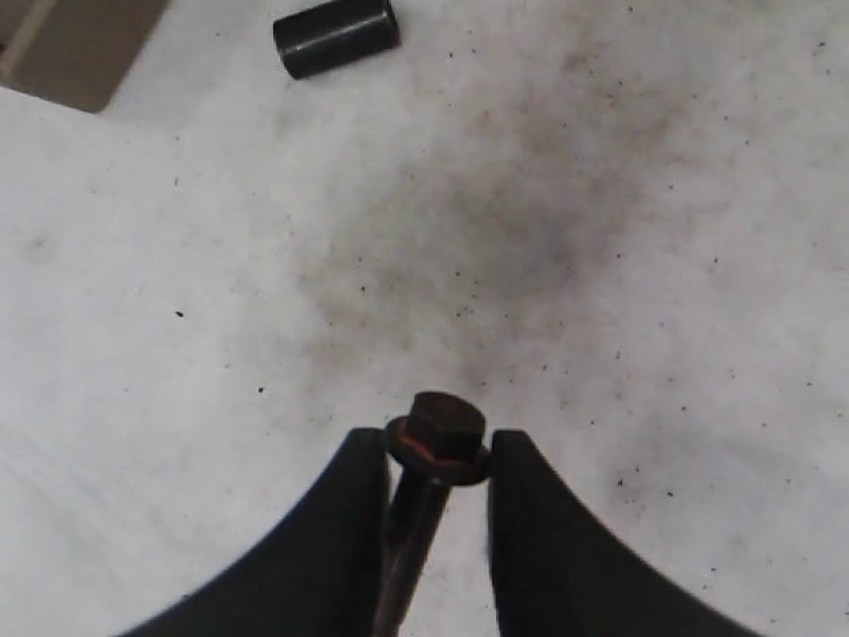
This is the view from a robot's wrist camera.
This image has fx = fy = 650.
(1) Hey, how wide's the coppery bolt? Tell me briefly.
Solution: Close to 1.3 centimeters.
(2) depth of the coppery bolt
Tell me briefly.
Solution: That's 11.3 centimeters.
